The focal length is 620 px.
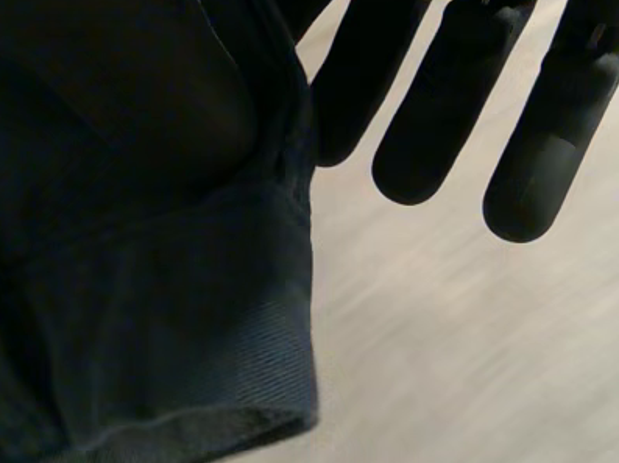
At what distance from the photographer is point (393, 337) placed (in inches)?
20.86

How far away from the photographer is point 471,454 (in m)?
0.526

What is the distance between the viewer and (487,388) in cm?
53.3

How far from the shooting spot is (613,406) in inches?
21.31

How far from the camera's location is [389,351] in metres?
0.528

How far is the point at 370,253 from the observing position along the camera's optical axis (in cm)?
53.6

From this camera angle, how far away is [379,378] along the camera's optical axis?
0.525 meters

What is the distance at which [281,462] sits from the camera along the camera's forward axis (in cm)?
51.2

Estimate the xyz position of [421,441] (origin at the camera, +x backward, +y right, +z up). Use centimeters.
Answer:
(-52.3, 9.6, -17.9)

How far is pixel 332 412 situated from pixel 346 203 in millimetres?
178

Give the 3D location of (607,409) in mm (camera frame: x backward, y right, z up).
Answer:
(-540, 266, -159)

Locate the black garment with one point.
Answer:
(72, 242)
